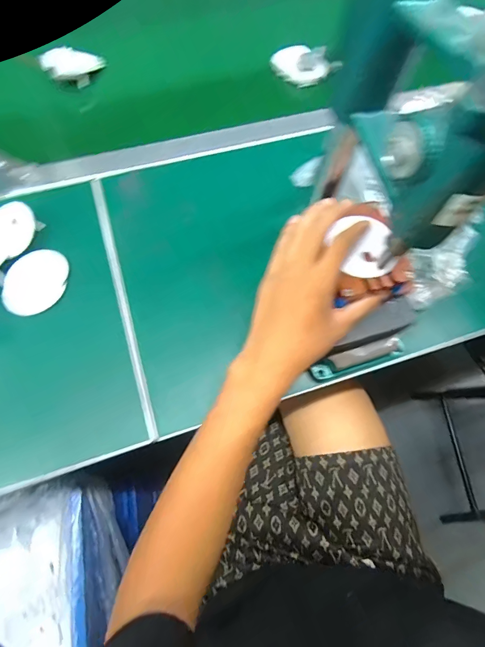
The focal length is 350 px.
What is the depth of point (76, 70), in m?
0.508
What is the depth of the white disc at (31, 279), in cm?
38.6
